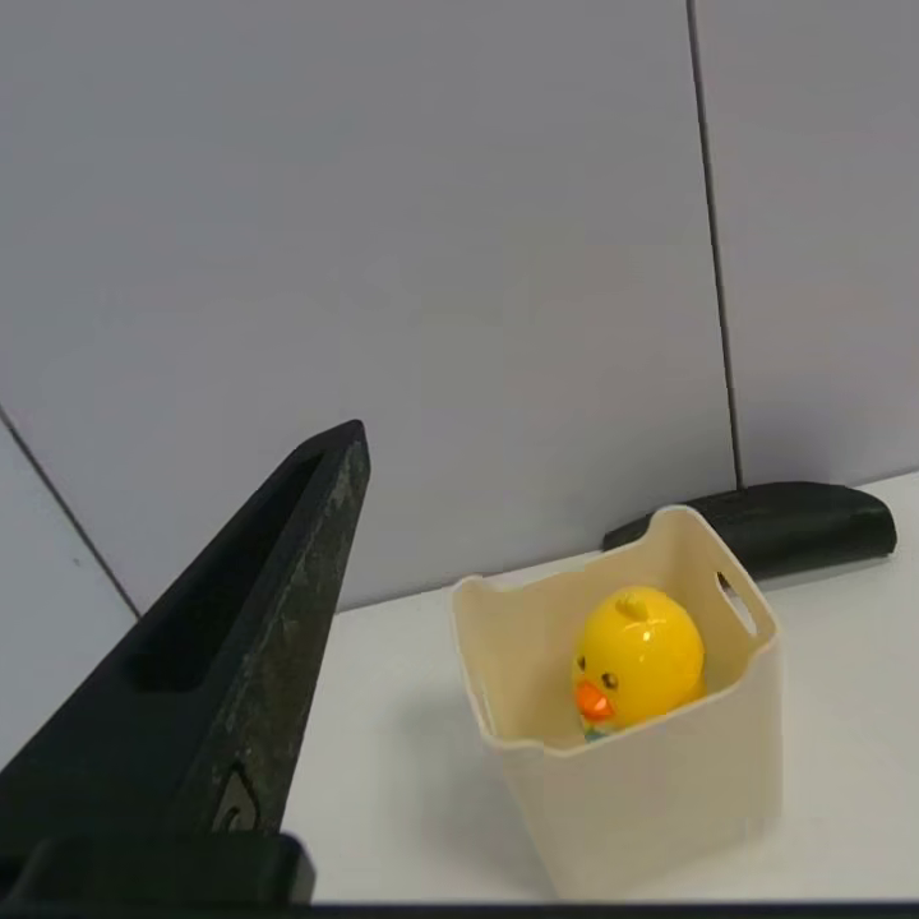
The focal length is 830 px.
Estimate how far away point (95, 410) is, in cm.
46.4
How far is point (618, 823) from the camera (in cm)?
32.1
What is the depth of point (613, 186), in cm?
43.4
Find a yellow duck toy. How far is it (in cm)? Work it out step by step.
Location: (638, 655)
Opposite edges: (573, 677), (698, 633)
Apparent size = √((698 - 573)² + (677 - 633)²) = 133 px
Actual size ≈ 5.6 cm
Depth = focal length · actual size / apparent size = 830 · 5.6 / 133 = 34.9 cm
